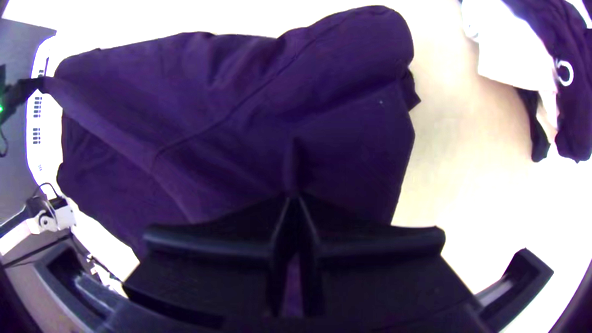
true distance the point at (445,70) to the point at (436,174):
11 centimeters
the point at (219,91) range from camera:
18 centimeters
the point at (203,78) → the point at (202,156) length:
7 centimeters
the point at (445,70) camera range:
18 centimeters
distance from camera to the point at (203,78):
18 centimeters
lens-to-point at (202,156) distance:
18 centimeters
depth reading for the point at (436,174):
19 centimeters
